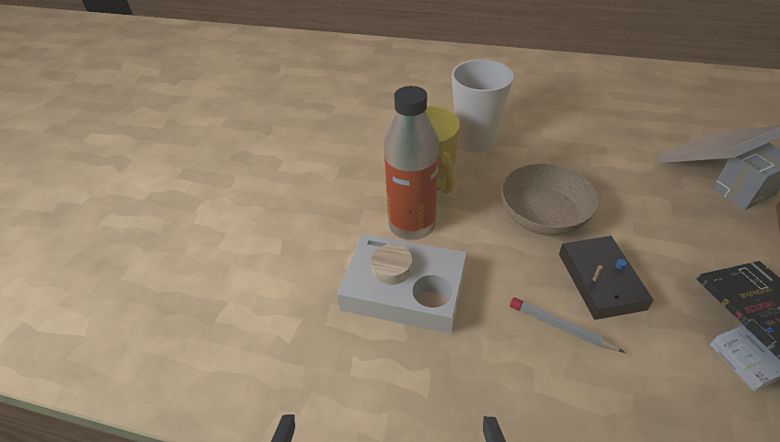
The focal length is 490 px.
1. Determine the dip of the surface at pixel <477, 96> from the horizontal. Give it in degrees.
84
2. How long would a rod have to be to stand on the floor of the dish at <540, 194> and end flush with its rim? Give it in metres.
0.027
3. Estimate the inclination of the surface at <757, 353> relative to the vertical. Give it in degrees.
90
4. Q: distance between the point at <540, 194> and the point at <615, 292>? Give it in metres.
0.157
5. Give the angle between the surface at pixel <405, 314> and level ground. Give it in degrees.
90
